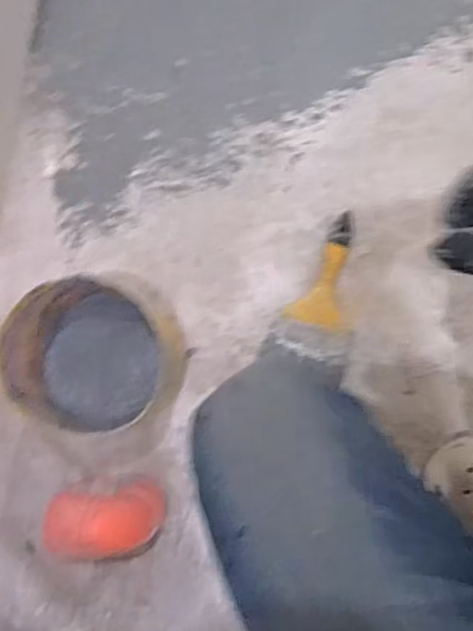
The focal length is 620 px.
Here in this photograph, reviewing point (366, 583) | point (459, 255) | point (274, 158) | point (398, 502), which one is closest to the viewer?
point (459, 255)

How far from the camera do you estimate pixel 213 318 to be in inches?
30.76

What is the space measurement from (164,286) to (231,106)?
0.837 feet

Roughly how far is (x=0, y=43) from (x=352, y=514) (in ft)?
2.285

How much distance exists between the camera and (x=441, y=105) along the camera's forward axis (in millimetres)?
785

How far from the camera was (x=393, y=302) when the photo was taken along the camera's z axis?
74.1 centimetres

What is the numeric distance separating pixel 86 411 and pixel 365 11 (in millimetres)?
625

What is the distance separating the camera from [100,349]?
724 millimetres

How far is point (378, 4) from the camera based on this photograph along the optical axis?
0.807 meters

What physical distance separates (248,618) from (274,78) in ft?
2.130

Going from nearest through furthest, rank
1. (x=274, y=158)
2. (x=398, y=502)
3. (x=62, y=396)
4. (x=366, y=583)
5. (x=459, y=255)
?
1. (x=459, y=255)
2. (x=366, y=583)
3. (x=398, y=502)
4. (x=62, y=396)
5. (x=274, y=158)

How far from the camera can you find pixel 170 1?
2.686ft

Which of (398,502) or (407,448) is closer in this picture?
(398,502)

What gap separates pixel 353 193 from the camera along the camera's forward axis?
779mm

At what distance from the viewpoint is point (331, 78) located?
0.813 m

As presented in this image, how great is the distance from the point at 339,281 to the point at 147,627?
467 mm

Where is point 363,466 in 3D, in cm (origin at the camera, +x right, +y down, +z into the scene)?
(9.5, 11.3, 46.0)

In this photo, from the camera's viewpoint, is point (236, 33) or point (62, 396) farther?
point (236, 33)

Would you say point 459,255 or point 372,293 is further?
point 372,293

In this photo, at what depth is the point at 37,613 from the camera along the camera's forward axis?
29.36 inches

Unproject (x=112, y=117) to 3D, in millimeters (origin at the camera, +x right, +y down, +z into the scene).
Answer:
(-161, -259, 812)

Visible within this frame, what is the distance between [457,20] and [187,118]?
0.381m

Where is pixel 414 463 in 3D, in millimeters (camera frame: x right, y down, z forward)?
(211, 175, 724)
